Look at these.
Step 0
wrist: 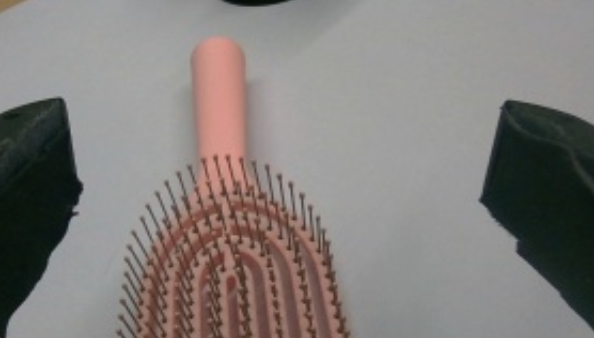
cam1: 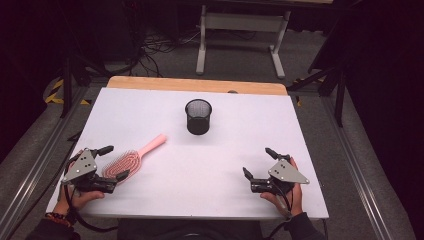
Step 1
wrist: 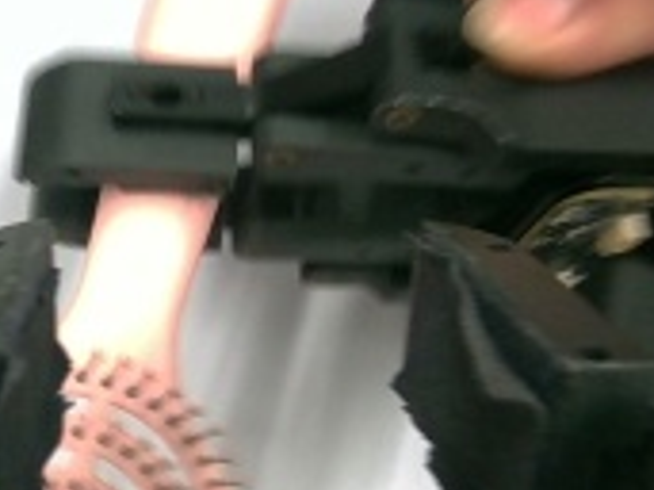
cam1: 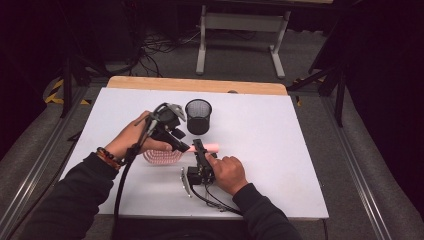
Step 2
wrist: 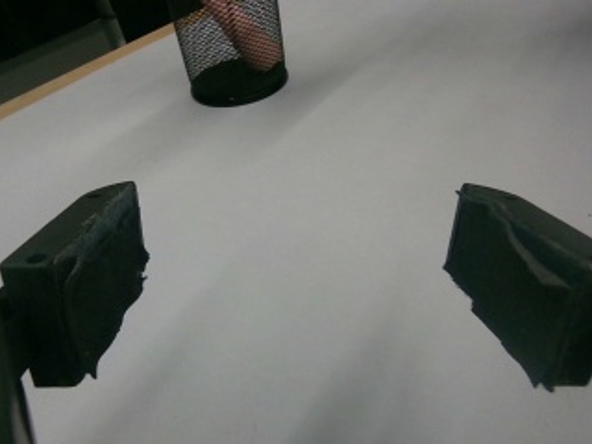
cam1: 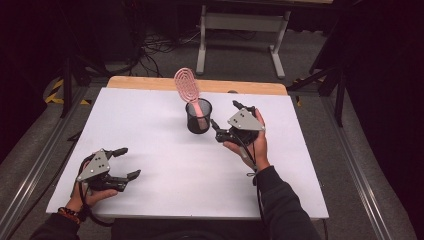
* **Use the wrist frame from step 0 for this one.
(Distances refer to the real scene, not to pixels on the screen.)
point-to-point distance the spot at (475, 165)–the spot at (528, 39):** 0.11 m.
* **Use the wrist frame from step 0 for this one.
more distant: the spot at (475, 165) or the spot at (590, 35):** The spot at (590, 35).
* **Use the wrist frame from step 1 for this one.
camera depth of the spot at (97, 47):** 0.26 m.
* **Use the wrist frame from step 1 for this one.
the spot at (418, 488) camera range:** 0.25 m.
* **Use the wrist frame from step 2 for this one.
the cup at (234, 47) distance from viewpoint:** 0.28 m.
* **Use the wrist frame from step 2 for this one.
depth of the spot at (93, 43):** 1.67 m.
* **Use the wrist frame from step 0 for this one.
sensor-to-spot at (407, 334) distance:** 0.16 m.
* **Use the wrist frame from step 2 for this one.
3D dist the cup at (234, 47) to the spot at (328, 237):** 0.17 m.
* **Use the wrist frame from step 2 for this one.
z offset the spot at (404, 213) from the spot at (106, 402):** 0.06 m.
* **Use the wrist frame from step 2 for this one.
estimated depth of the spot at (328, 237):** 0.20 m.
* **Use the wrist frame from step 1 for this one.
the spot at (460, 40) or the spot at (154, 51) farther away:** The spot at (154, 51).
